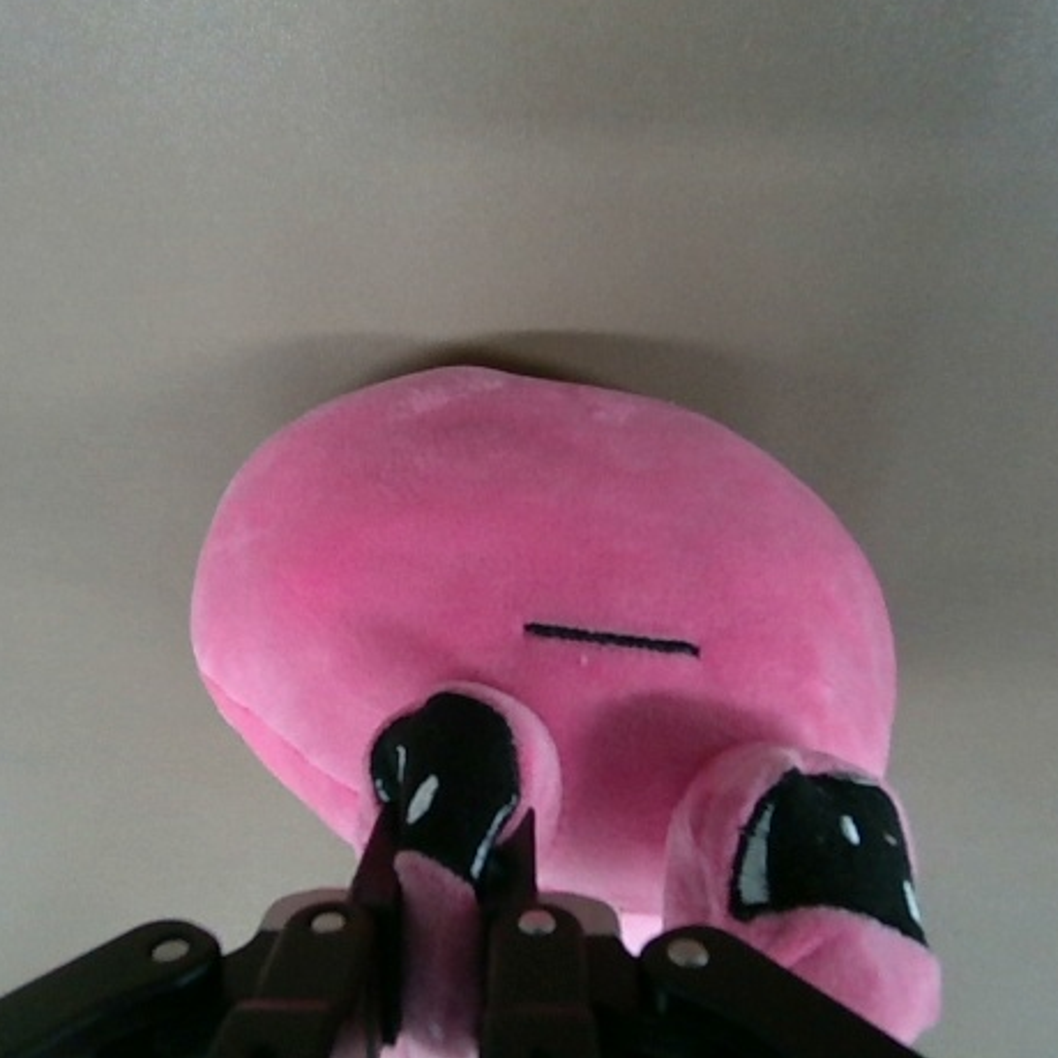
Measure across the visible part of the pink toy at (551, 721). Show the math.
Actual size ≈ 13.9 cm
Opposite edges: (267, 762), (892, 674)
Size in the image = √((892 − 267)² + (762 − 674)²) = 631 px
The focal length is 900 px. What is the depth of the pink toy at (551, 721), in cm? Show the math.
Depth = focal length × actual size ÷ size in the image = 900 × 13.9 ÷ 631 = 19.8 cm
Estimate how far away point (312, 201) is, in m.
0.249
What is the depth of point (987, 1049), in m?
0.462
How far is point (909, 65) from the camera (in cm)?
23.1
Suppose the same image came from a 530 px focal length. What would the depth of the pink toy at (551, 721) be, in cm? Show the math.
Depth = focal length × actual size ÷ size in the image = 530 × 13.9 ÷ 631 = 11.7 cm
